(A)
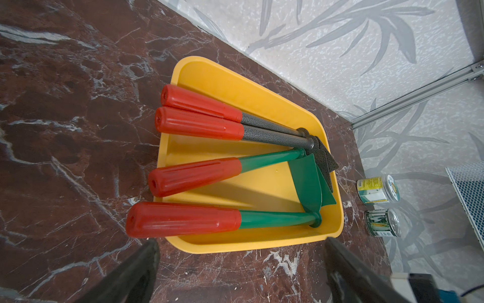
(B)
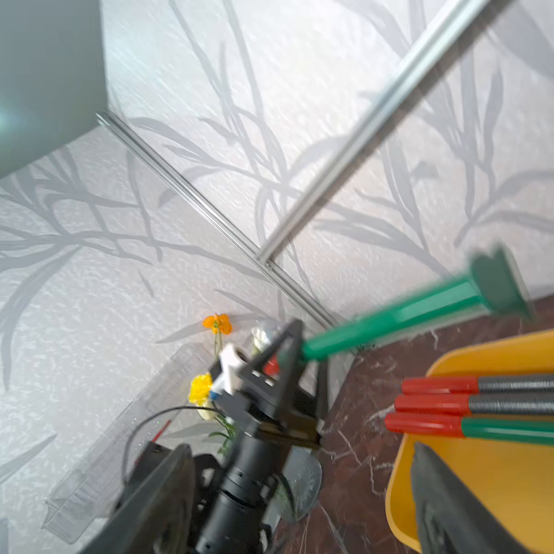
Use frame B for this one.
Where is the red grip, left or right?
Right.

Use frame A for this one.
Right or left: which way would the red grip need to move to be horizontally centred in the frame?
Right.

